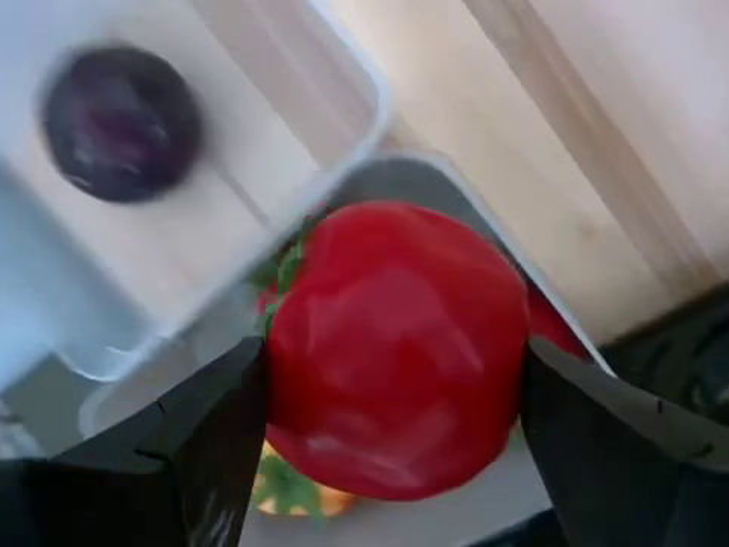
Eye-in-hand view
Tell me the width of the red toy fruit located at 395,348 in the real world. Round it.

About 2 inches.

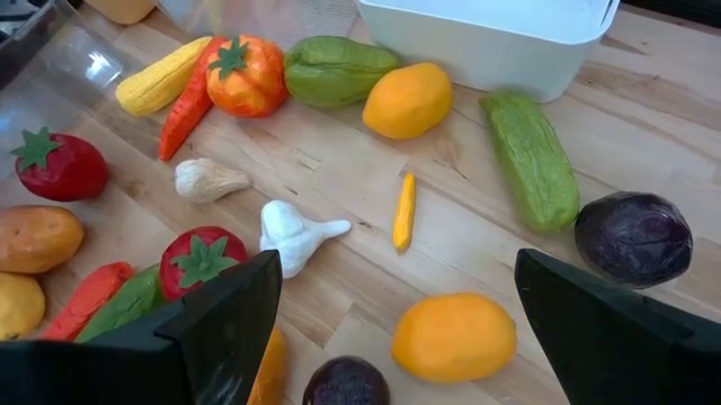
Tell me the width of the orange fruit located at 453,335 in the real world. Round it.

About 2 inches.

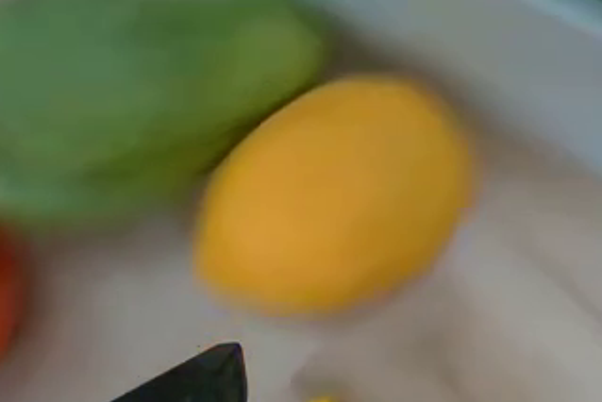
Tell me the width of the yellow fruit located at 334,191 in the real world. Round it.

About 2 inches.

